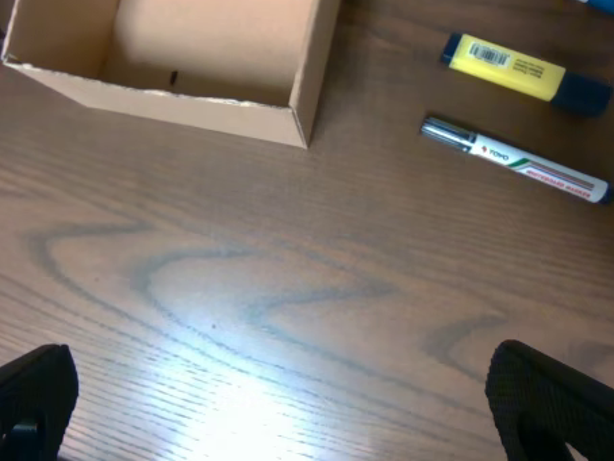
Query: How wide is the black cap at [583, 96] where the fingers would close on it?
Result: About 1.3in, judging by the image.
